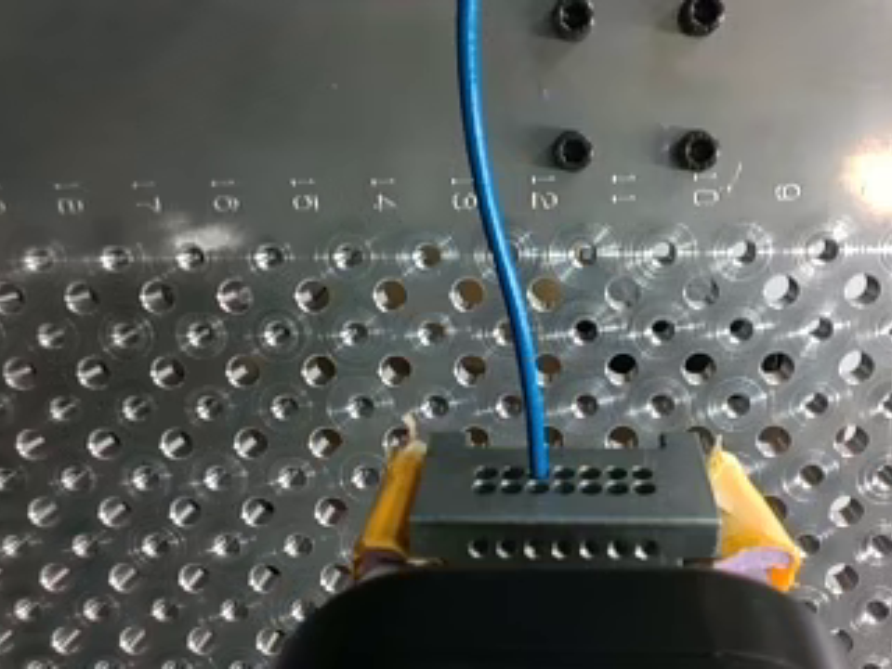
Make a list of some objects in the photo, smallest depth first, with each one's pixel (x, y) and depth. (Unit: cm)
1. black bolt: [698, 151], 20.4 cm
2. black bolt: [572, 151], 20.5 cm

